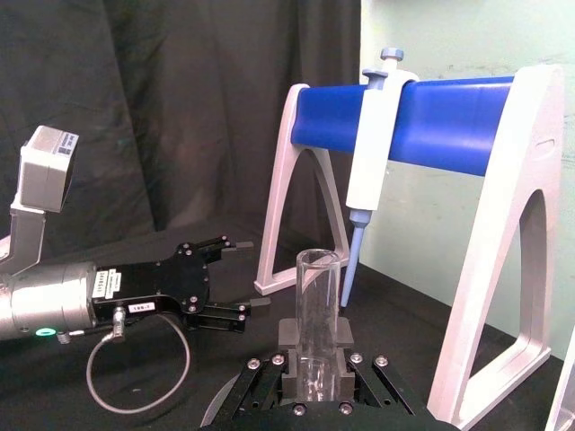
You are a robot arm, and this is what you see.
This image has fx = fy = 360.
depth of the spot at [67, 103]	58.9 cm.
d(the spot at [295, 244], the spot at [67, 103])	45.8 cm.
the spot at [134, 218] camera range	71.6 cm.
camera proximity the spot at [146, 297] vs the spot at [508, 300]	The spot at [146, 297].
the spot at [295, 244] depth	65.3 cm.
